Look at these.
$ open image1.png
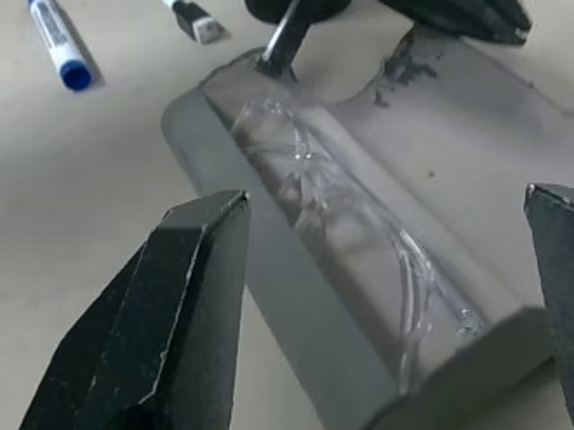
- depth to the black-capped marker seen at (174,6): 33.9 centimetres
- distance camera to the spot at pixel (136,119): 28.6 centimetres
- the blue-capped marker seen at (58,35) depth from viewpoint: 32.8 centimetres
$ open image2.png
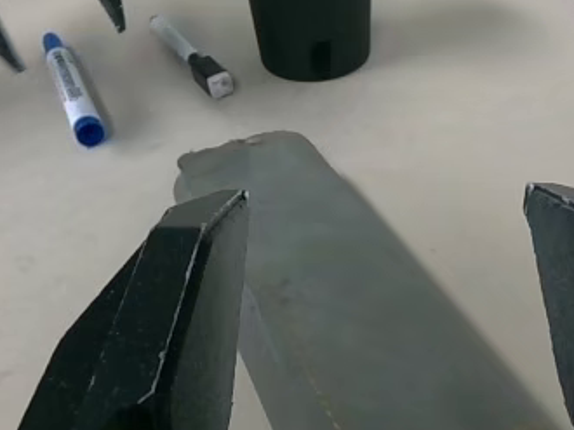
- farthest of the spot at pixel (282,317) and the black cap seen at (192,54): the black cap seen at (192,54)
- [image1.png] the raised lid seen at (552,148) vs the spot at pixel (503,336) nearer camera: the spot at pixel (503,336)
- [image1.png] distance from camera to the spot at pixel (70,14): 36.8 centimetres
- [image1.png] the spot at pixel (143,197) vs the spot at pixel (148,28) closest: the spot at pixel (143,197)
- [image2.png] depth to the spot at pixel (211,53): 36.4 centimetres
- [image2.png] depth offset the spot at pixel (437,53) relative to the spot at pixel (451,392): 18.8 centimetres
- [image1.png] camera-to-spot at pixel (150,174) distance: 25.6 centimetres
